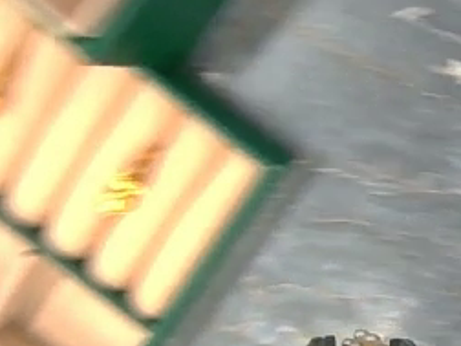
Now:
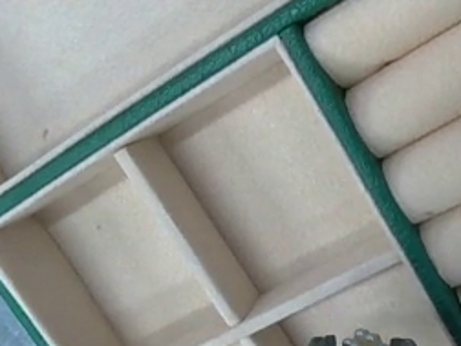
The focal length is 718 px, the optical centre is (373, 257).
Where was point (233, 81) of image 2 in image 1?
out of view
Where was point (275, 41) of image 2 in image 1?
out of view
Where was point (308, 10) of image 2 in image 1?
out of view
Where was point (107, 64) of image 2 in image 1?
out of view
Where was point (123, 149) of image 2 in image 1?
out of view
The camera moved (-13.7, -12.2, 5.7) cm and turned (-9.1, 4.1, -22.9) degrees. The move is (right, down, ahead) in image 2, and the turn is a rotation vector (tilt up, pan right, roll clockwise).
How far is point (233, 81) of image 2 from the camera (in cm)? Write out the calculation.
Match in image 1: out of view, so can't triangulate
Depth by eye ≈ 14.0 cm
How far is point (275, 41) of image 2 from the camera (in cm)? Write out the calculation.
Match in image 1: out of view, so can't triangulate
Depth by eye ≈ 13.1 cm
